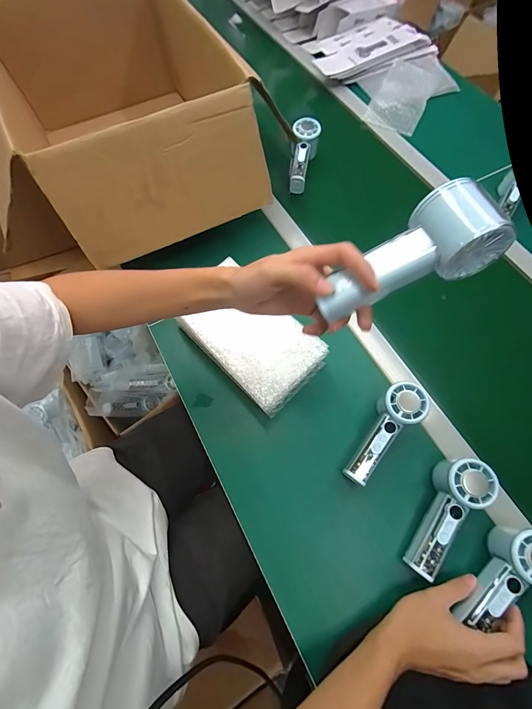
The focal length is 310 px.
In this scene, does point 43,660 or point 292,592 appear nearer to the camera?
point 43,660

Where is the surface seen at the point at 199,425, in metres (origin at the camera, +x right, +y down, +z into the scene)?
(-0.101, 0.107, 0.476)

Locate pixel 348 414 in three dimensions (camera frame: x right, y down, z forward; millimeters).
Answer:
(124, 91, 473)

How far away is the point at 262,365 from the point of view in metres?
0.448

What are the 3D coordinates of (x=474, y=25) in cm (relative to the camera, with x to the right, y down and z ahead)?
(102.6, -161.7, 154.6)

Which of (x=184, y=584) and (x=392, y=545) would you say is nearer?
(x=392, y=545)

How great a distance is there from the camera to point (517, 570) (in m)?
0.356

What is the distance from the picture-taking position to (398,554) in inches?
16.01

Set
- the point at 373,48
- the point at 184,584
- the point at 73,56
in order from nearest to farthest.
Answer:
the point at 184,584 → the point at 73,56 → the point at 373,48

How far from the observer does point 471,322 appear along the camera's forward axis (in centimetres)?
71.8

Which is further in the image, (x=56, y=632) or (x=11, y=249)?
(x=11, y=249)

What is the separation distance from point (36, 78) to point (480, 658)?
3.813 ft

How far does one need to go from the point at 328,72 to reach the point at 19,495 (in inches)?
39.25

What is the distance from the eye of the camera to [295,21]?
84.9cm

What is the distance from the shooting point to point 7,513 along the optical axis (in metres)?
0.216

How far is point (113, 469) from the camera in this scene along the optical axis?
0.505 meters

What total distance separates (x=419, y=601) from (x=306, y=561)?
0.135 m

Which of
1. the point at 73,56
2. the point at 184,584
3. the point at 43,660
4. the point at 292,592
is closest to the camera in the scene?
the point at 43,660

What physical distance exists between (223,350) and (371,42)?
34.85 inches

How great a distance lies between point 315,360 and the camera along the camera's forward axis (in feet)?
1.447

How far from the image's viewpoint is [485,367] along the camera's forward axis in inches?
28.58

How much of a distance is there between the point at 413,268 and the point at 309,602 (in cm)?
40.8

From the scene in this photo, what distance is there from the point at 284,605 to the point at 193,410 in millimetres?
279
